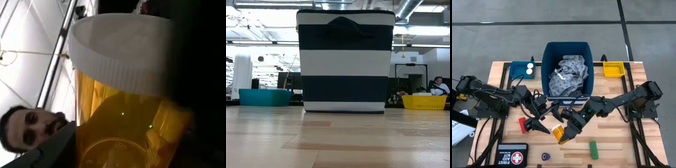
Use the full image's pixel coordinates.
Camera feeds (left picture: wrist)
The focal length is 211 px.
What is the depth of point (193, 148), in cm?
7.3
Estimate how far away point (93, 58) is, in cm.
6.6
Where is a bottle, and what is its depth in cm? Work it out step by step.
Pixel: (127, 111)
Endpoints: (77, 113), (178, 107)
Apparent span = √((178 − 77)² + (113 − 107)²) = 101 px
Physical span ≈ 3.7 cm
Distance from the camera = focal length × physical span / apparent span = 211 × 3.7 / 101 = 7.7 cm
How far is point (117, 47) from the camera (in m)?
0.068
